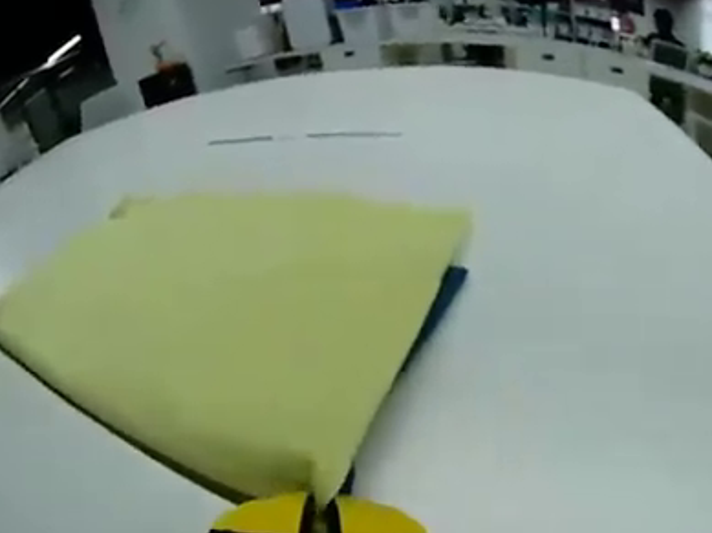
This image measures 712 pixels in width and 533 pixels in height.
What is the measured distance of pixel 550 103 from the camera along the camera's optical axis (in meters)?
0.541

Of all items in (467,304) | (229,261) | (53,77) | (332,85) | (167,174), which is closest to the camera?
(467,304)

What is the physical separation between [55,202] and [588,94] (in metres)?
1.016

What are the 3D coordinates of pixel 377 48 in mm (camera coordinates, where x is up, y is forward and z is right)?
(1316, 2079, 164)

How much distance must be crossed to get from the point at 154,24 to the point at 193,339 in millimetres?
3152

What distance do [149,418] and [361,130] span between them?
41.3 cm

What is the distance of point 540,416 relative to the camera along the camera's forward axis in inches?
5.48

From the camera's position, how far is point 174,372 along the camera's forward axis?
0.163 meters

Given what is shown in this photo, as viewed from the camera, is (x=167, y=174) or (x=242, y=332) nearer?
(x=242, y=332)

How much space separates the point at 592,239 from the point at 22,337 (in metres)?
0.416

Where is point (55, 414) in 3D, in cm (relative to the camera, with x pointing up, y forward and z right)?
(-8.1, 16.2, -17.2)

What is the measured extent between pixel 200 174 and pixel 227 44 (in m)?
2.889

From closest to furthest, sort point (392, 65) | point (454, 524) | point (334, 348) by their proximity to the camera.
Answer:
1. point (454, 524)
2. point (334, 348)
3. point (392, 65)

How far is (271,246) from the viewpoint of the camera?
0.247m

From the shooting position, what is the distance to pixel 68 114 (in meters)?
4.122

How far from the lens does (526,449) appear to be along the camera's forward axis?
0.129 meters

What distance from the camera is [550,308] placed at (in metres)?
0.188

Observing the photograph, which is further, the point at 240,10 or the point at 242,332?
the point at 240,10

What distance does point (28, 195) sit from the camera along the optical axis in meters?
0.693

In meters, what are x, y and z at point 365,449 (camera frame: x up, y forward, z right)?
(-0.070, 0.137, 0.005)

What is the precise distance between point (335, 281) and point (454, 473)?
116 mm

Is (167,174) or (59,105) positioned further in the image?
(59,105)

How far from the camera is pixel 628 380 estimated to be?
0.144 metres
